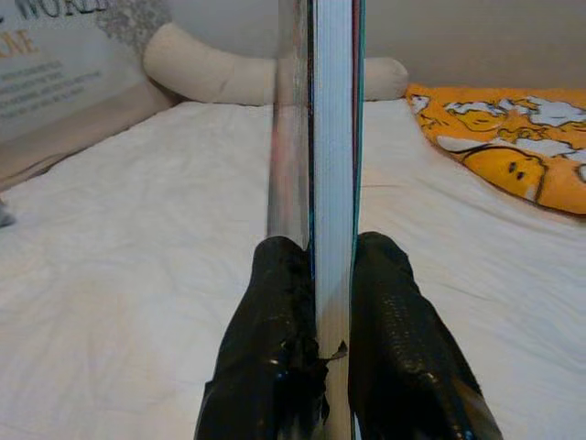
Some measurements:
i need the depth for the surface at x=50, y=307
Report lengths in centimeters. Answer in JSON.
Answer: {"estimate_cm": 38.2}
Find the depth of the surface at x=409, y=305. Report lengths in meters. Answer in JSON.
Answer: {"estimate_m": 0.064}
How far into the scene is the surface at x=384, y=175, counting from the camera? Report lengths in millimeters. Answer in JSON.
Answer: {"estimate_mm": 632}
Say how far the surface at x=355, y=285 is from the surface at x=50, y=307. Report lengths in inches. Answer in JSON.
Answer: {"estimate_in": 16.1}
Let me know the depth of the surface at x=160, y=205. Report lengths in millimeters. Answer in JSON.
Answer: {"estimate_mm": 569}
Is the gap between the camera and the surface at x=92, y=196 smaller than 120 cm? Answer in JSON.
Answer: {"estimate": true}
